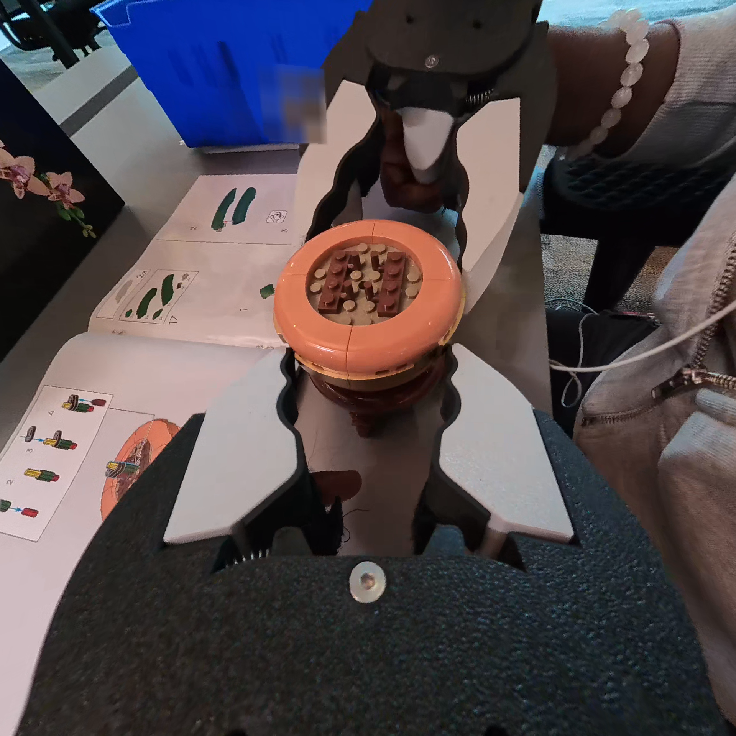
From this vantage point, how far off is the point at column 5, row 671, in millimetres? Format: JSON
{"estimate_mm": 137}
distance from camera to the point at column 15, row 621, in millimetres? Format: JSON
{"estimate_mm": 146}
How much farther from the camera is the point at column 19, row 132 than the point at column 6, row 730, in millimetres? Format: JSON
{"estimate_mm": 98}
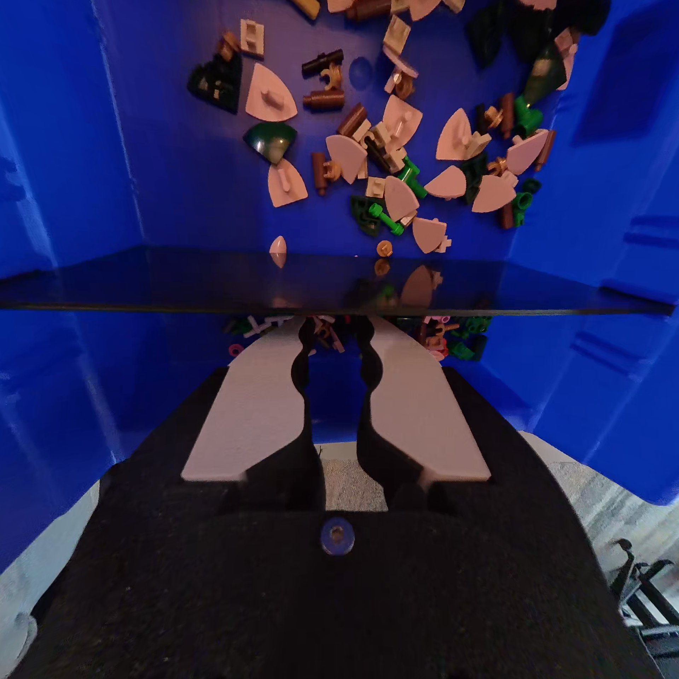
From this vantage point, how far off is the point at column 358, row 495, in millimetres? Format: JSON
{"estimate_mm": 1219}
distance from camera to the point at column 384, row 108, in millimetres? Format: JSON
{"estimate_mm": 118}
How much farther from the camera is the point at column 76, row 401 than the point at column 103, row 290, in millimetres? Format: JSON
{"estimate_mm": 22}
